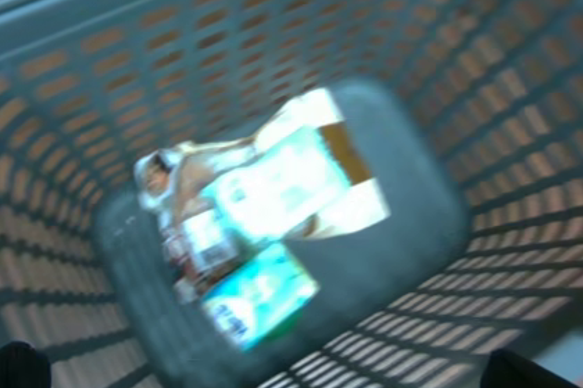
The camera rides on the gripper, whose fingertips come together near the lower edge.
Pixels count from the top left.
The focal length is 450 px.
Q: I'm aiming for the basket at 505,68: left or right from here?
A: right
Q: Is the gap between the fingertips and the teal packet at 256,300 smaller than 50 cm? (yes/no)
A: yes
Q: Please report the up or down distance, in the wrist camera image, between the gripper's pointing line and the basket.
A: 1.6 cm up
Q: Along the approach axis, how far is the basket ahead of the jaws?
A: roughly 30.6 cm
